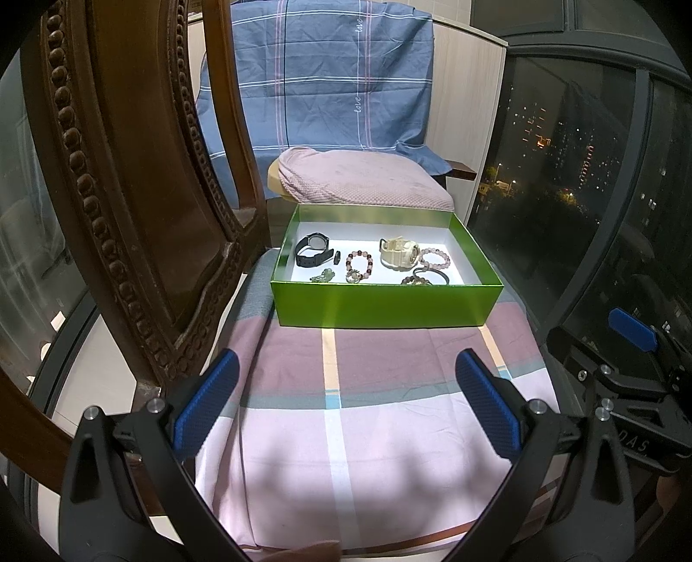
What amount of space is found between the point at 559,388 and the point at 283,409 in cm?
90.8

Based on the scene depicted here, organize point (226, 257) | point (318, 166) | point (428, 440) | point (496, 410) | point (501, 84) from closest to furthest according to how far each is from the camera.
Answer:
point (496, 410) < point (428, 440) < point (226, 257) < point (318, 166) < point (501, 84)

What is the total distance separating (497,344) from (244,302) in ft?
1.090

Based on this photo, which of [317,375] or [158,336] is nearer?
[158,336]

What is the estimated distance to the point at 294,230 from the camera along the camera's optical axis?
407 mm

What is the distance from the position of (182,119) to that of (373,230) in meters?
0.353

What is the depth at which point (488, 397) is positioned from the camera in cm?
7.3

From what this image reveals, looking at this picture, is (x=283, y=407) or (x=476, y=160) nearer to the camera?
(x=283, y=407)

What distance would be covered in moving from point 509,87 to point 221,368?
1423 millimetres

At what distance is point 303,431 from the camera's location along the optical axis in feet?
0.714

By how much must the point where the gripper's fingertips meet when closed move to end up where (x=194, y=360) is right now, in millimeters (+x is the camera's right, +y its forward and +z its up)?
(-125, 57, -37)

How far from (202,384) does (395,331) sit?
273 mm

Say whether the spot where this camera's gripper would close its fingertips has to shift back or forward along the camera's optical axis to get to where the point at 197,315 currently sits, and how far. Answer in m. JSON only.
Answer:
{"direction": "forward", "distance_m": 0.071}

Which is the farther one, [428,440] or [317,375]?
[317,375]

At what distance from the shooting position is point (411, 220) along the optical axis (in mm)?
452

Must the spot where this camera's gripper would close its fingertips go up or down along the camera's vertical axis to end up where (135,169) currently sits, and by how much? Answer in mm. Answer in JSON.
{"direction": "up", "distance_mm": 107}

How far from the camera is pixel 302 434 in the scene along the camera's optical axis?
0.214 m

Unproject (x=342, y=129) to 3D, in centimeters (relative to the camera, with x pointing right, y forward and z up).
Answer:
(-1.3, 94.9, 57.7)

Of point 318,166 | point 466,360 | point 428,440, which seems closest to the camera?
point 466,360

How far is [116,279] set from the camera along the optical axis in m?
0.115

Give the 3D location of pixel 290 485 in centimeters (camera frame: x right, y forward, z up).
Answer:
(-4.8, 17.2, -18.3)

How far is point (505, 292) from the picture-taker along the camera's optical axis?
0.376 m

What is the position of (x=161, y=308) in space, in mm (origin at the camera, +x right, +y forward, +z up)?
(-134, 158, -25)

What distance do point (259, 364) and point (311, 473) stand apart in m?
0.131

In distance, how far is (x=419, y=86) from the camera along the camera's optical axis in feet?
2.767

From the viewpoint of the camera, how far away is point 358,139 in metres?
0.971

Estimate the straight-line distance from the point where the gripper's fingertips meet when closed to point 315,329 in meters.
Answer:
0.195
